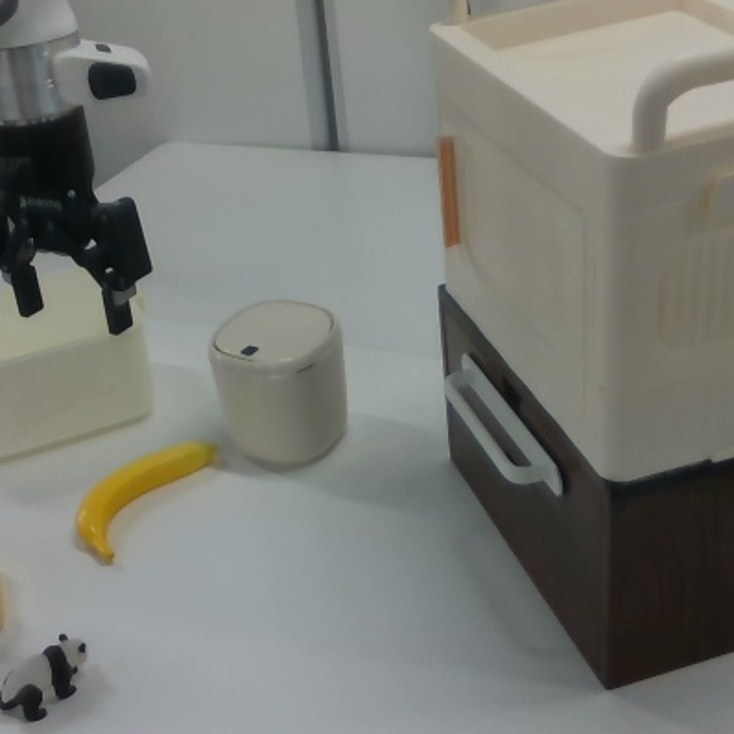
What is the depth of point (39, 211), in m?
0.820
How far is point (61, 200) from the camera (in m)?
0.803
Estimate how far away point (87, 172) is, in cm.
80.2
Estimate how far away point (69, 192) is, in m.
0.797
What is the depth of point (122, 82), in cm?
76.8
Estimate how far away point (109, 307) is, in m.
0.830
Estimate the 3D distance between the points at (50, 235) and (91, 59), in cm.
13.0
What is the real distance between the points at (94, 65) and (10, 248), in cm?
16.4
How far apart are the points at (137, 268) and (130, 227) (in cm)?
3.0
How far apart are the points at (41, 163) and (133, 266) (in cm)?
9.7
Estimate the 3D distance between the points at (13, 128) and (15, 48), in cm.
7.4
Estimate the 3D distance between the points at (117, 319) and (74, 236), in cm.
6.9
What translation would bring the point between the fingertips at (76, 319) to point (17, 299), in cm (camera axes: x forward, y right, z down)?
0.7, -4.8, -1.6
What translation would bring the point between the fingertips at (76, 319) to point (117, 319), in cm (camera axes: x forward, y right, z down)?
-3.5, 3.7, 0.2
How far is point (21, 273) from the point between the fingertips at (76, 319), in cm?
5.6
